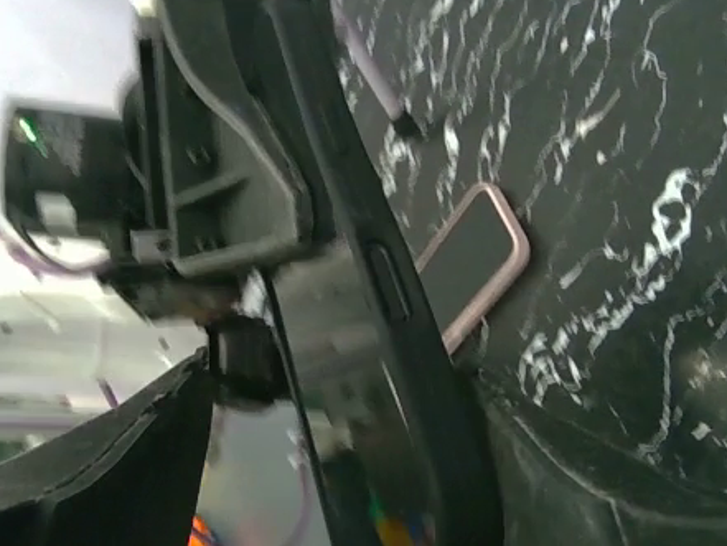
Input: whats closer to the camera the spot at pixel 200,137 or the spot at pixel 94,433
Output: spot at pixel 94,433
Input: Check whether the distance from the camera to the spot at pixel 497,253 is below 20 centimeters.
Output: no
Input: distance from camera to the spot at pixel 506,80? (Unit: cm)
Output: 47
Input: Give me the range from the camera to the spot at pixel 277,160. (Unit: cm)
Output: 16
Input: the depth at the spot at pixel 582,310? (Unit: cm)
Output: 38
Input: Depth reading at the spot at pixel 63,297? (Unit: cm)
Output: 37
